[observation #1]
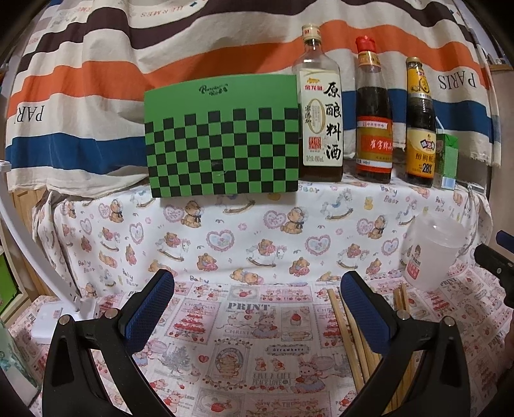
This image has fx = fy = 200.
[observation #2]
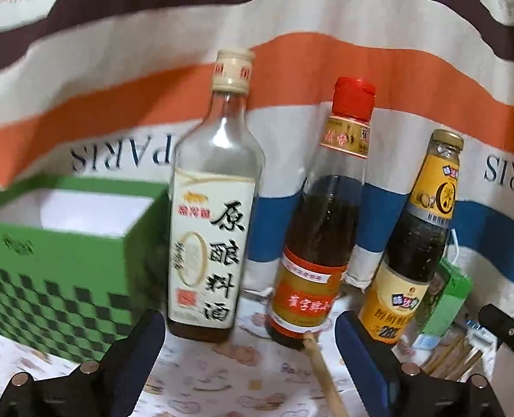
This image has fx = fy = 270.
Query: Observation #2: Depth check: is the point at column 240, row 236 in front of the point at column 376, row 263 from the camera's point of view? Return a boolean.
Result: True
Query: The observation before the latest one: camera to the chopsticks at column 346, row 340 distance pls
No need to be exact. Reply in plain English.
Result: The camera depth at the chopsticks at column 346, row 340 is 0.17m.
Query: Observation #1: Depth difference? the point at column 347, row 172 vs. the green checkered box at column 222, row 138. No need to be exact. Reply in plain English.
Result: Behind the green checkered box at column 222, row 138, at a greater camera distance, sits the point at column 347, row 172, by 0.12m.
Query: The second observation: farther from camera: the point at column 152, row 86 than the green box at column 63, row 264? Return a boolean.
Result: True
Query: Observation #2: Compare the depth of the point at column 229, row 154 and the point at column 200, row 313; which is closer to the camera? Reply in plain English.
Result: Checking the point at column 229, row 154 against the point at column 200, row 313, the one with less depth is the point at column 229, row 154.
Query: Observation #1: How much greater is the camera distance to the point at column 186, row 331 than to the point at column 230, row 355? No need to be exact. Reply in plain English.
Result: The point at column 186, row 331 sits deeper in the scene than the point at column 230, row 355, by 0.03m.
